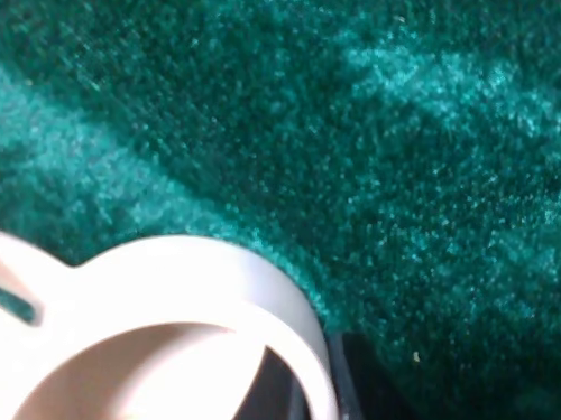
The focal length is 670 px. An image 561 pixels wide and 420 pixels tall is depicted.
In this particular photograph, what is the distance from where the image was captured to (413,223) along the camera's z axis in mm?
122

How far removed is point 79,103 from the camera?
116 millimetres

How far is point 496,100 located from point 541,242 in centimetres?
2.8

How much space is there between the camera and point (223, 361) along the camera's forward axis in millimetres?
116

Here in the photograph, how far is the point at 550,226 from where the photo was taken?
0.403 ft

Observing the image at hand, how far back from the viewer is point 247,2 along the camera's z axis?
113 mm

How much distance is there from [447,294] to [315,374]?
0.044 meters

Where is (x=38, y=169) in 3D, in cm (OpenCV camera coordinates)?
(-4.2, -0.7, 11.8)

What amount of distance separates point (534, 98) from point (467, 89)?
0.038 ft

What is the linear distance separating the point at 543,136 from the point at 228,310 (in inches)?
2.58

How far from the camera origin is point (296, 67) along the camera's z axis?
0.378ft

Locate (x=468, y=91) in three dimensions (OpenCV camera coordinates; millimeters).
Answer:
(32, -20, 117)

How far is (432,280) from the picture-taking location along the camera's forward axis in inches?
4.93

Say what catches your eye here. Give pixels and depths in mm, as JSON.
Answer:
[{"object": "mug", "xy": [144, 369], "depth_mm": 116}]

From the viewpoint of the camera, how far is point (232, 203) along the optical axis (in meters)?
0.121
